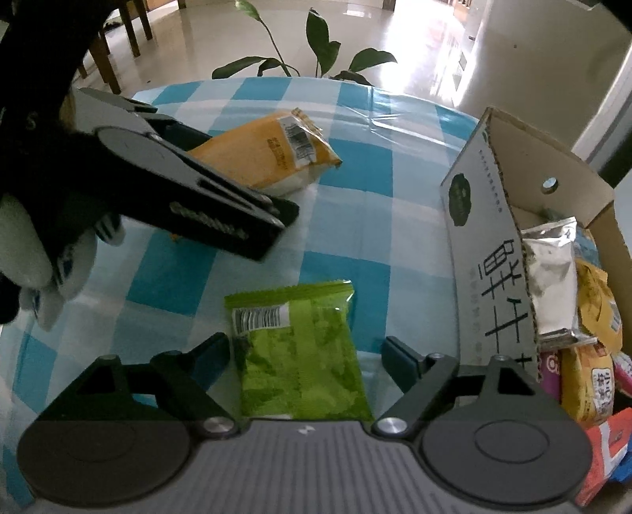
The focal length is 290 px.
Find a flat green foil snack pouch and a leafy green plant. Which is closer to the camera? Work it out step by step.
Flat green foil snack pouch: at (300, 356), depth ≈ 13.3 cm
Leafy green plant: at (316, 51), depth ≈ 48.4 cm
Depths: 13.3 < 48.4
Closer to the camera: flat green foil snack pouch
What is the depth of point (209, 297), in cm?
17.0
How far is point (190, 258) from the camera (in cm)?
18.1
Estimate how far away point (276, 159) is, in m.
0.168
